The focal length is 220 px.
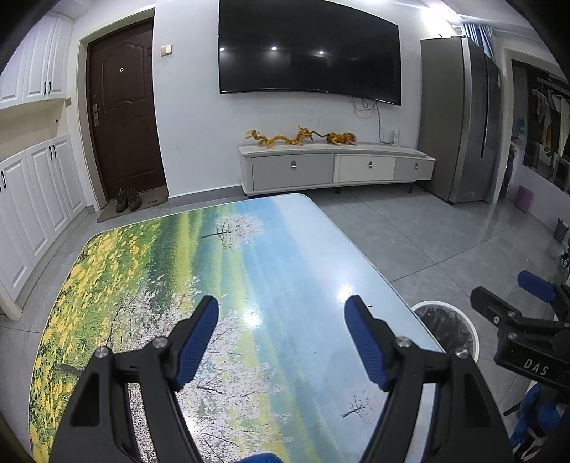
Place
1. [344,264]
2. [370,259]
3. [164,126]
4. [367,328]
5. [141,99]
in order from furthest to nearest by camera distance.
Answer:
[141,99], [164,126], [370,259], [344,264], [367,328]

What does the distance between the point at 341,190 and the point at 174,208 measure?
138.1 cm

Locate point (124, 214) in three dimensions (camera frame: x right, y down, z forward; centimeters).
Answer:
(-141.9, -23.0, 158.1)

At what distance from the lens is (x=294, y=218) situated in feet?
1.46

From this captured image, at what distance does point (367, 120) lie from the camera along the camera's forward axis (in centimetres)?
161.0

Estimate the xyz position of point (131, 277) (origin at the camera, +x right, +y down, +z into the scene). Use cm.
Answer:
(-25.3, 6.4, 30.1)

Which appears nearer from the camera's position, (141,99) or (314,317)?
(314,317)

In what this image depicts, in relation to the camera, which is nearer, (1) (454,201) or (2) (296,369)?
(2) (296,369)

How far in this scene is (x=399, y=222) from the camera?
1344mm

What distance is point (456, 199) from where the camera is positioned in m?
1.59

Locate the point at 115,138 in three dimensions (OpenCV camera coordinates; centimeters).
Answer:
(-172.0, -105.1, 158.2)

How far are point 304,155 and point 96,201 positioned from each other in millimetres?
2142

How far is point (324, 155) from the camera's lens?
1.41m

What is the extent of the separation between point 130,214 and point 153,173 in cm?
58.8

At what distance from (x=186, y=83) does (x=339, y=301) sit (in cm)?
163.0

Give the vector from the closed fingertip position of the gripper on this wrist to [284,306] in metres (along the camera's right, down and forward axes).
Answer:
(0.003, 0.048, 0.133)

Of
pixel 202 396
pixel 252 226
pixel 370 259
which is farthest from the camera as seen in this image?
pixel 370 259

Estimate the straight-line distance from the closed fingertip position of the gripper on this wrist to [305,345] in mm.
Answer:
120

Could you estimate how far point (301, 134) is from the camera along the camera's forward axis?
4.777 feet

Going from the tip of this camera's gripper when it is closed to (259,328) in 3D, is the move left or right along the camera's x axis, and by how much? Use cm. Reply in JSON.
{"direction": "left", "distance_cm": 2.6}

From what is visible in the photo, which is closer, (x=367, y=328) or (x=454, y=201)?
(x=367, y=328)

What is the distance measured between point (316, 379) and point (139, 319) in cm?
23.5

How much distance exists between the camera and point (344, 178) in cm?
155.1

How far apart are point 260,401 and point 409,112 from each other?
242.9 centimetres

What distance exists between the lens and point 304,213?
460 mm

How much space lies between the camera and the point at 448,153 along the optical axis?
59.03 inches

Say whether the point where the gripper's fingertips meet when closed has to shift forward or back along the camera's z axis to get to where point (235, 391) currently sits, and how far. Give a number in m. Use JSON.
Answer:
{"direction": "forward", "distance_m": 0.042}
